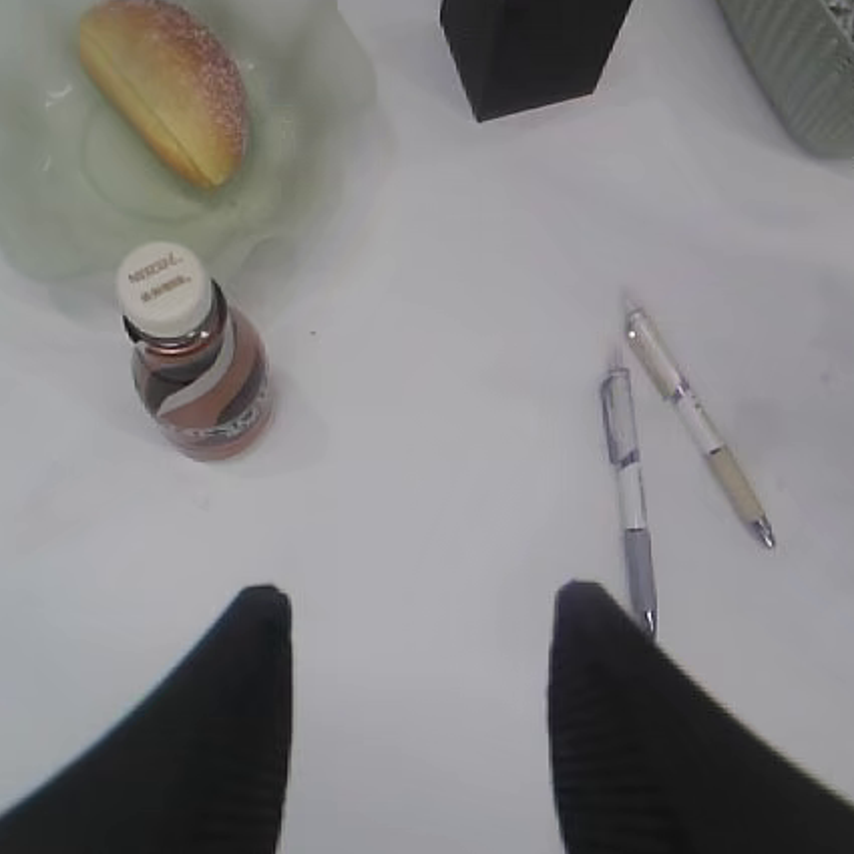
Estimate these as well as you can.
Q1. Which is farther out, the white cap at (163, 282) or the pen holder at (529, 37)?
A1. The pen holder lies farther out.

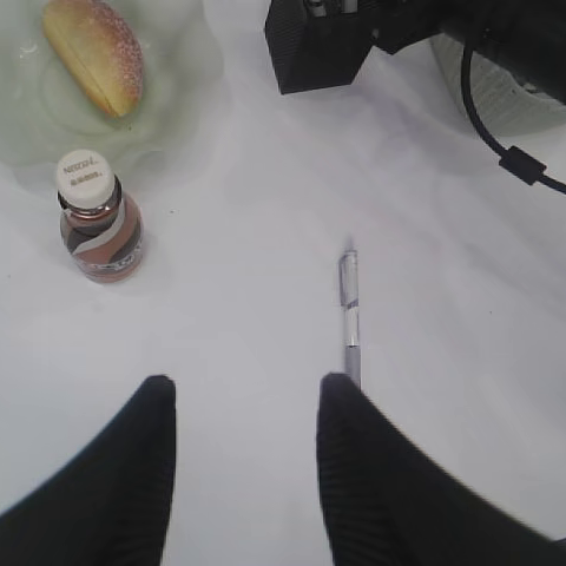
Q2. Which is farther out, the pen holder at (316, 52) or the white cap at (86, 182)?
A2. The pen holder lies farther out.

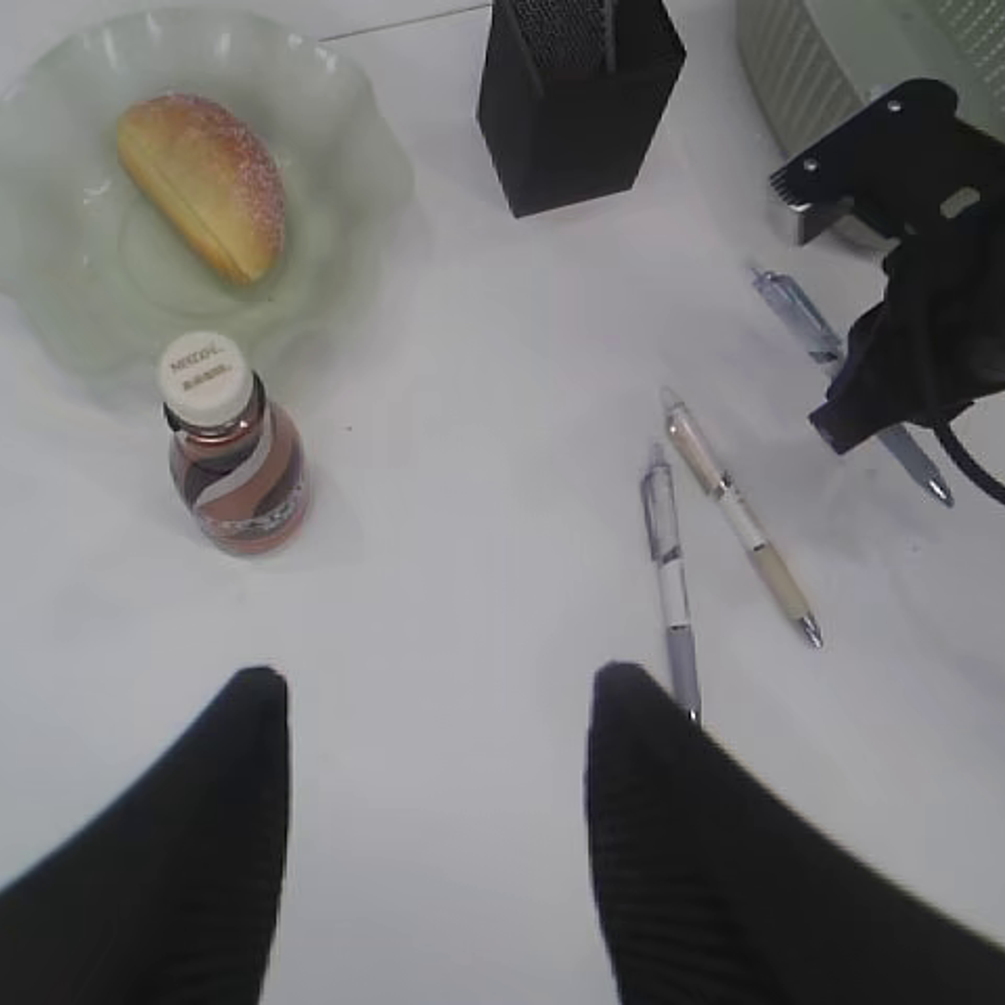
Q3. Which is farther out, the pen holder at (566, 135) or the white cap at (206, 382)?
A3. The pen holder lies farther out.

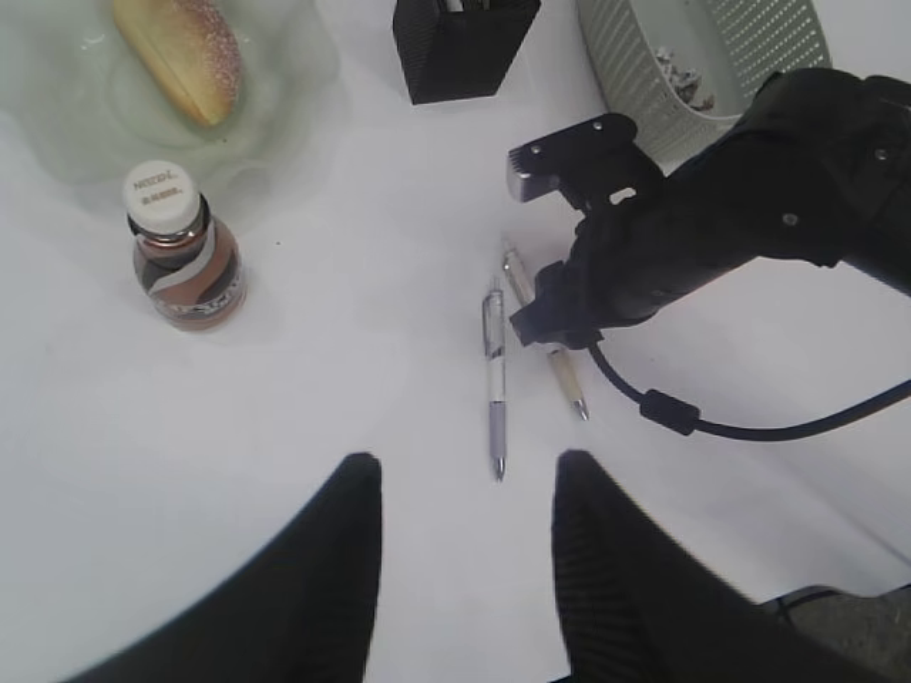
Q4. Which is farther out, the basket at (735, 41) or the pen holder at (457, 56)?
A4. The basket lies farther out.

